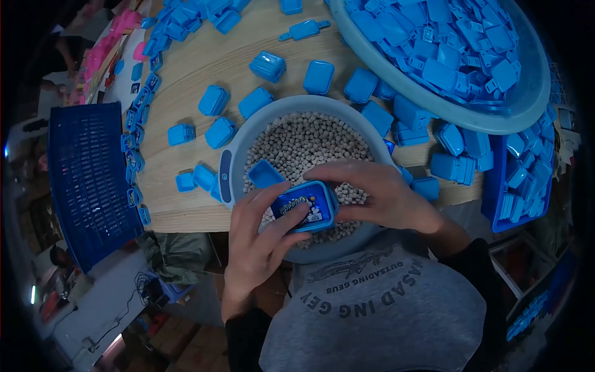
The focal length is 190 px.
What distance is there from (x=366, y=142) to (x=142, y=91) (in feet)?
1.936

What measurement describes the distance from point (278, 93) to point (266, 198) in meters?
0.246

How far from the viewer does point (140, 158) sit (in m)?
0.420

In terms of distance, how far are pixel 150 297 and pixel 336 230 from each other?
1.678 meters

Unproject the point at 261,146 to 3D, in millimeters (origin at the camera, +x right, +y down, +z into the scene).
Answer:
(-60, -78, 311)

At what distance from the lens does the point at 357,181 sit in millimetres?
155

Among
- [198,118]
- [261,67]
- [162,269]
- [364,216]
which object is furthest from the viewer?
[162,269]

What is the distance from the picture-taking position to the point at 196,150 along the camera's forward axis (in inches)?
15.18

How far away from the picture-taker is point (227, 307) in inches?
10.39

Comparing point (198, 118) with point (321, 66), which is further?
point (198, 118)

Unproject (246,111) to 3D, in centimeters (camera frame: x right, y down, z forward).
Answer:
(-8.5, -13.8, 29.4)

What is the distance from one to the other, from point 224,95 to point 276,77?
10.6cm

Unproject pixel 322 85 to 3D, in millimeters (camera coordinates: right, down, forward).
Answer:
(41, -171, 269)

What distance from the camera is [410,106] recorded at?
0.712ft

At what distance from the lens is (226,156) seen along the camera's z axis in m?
0.282

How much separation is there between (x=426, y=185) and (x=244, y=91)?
0.382m

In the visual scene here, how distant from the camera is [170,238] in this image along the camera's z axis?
77.8 cm

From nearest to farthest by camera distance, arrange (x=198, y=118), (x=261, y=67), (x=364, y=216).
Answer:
(x=364, y=216), (x=261, y=67), (x=198, y=118)

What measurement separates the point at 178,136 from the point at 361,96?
361 mm

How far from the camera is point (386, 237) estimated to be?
259 mm

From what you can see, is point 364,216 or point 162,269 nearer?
point 364,216

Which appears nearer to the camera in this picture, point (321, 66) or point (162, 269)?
point (321, 66)

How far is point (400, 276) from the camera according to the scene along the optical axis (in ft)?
0.565
